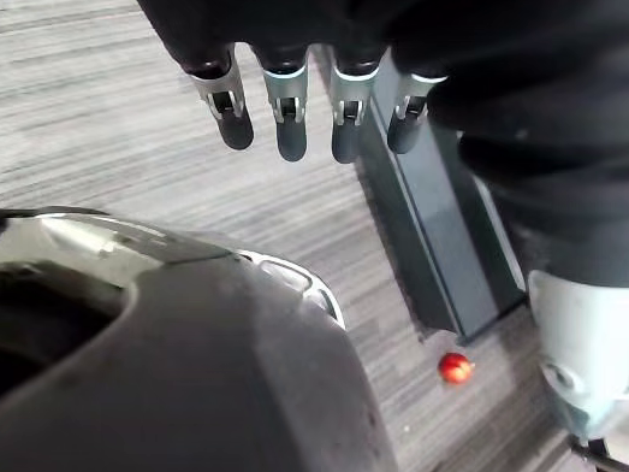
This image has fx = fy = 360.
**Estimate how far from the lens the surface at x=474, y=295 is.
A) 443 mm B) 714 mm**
B)

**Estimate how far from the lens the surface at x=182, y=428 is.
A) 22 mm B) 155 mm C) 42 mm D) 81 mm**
D)

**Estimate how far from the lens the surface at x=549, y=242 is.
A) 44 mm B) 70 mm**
B)

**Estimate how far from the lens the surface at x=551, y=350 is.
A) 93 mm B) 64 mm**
A)

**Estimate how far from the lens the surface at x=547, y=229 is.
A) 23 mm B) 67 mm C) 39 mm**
B)

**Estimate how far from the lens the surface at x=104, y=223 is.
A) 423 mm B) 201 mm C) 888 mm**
B)

